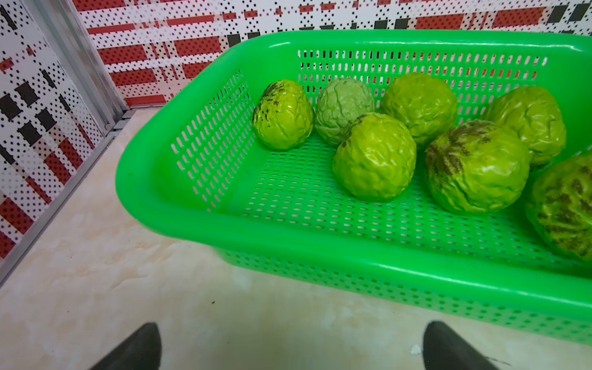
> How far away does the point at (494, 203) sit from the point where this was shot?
210mm.
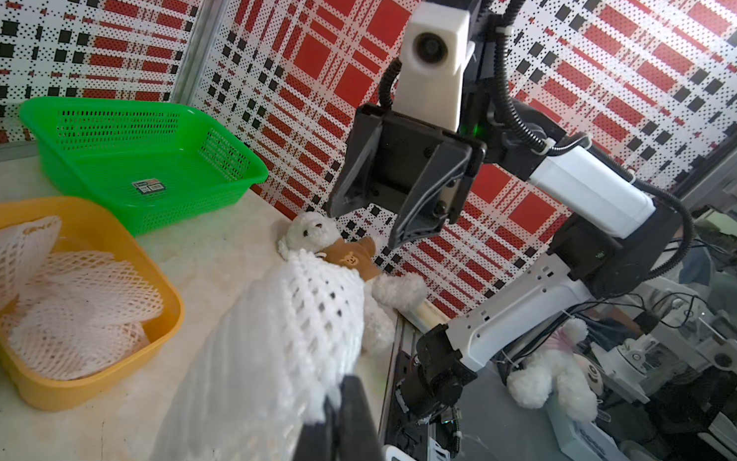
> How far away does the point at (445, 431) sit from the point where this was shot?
618mm.
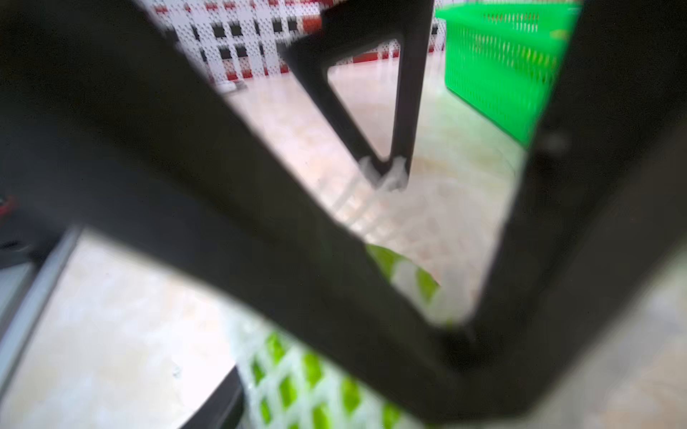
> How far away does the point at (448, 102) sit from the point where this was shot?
354mm.
